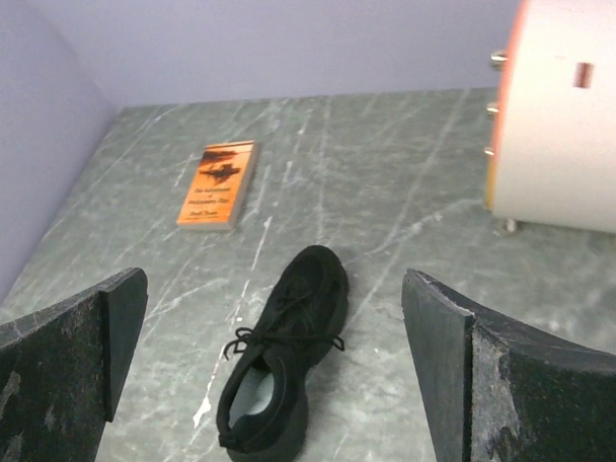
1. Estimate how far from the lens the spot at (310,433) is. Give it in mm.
Approx. 526 mm.
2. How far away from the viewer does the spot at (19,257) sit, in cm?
Approx. 85.4 cm.
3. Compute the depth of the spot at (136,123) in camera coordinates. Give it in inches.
Approx. 38.7 in.
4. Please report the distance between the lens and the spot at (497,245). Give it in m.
Approx. 0.575 m.
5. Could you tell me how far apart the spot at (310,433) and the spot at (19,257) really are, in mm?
Approx. 694 mm.
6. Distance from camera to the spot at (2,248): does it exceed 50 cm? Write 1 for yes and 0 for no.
1
